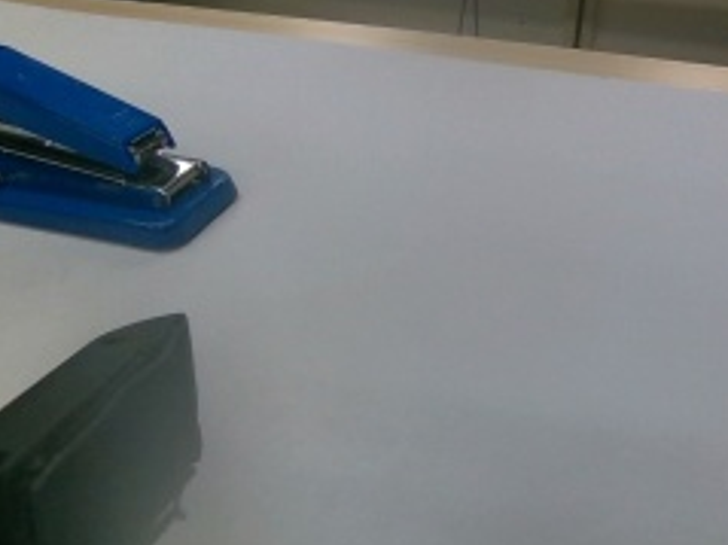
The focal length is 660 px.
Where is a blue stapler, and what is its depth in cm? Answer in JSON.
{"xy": [53, 159], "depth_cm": 25.6}
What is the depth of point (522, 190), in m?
0.281
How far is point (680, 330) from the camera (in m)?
0.213
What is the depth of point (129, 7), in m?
0.553
